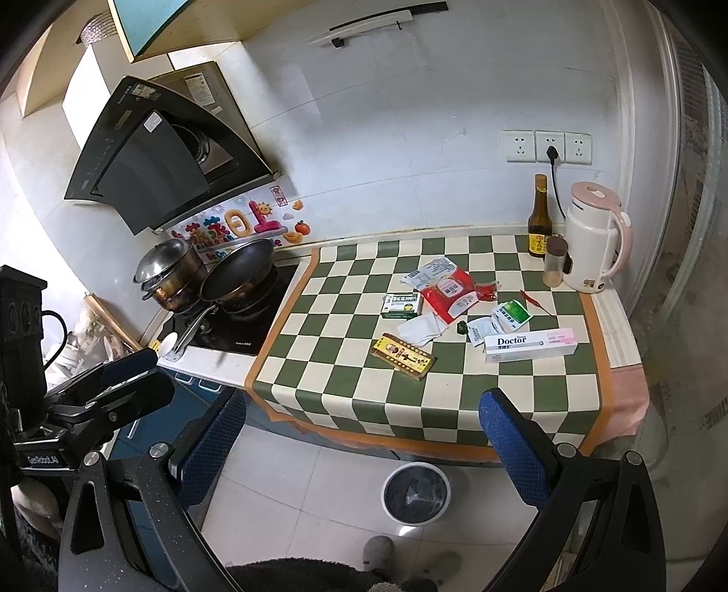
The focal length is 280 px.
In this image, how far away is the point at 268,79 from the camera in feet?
1.82

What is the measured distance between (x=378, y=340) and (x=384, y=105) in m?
0.60

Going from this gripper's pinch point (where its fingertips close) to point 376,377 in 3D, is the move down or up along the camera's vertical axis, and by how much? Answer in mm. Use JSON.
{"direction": "down", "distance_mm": 109}

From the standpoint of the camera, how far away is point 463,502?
93.1 centimetres

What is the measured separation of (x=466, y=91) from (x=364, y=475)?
4.860 feet

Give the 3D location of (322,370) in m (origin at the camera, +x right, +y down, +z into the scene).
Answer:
(-0.091, 0.144, 0.651)

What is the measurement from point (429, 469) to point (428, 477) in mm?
51

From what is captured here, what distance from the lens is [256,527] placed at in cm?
104.8

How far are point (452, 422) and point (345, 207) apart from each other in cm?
68.8

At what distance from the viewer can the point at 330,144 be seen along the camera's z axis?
27.43 inches

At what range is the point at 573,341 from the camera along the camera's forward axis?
1.506 feet

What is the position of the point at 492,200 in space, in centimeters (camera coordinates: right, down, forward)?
(37.4, -31.3, 69.7)

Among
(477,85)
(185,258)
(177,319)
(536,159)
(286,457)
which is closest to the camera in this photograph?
(477,85)

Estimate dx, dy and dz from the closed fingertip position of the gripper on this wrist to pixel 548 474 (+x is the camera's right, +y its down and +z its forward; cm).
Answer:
(5.6, 1.3, -6.9)

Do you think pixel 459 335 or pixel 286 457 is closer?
pixel 459 335

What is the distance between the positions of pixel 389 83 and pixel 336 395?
762mm

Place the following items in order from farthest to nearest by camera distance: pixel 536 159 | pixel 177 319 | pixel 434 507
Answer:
pixel 177 319
pixel 434 507
pixel 536 159

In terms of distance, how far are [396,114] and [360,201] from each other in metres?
0.30

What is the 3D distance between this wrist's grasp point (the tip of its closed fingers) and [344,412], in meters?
0.51

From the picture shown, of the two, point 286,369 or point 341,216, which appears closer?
point 286,369

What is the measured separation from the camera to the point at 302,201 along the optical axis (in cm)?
87.0

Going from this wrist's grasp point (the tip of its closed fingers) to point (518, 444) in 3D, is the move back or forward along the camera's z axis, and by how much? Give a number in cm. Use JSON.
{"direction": "back", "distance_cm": 5.0}

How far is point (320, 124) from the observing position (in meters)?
0.65

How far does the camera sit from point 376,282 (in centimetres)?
81.0

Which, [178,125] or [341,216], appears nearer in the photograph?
[178,125]

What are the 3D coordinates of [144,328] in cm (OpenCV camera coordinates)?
(-104.4, 8.7, 105.5)

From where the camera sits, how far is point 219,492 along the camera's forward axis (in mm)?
1225
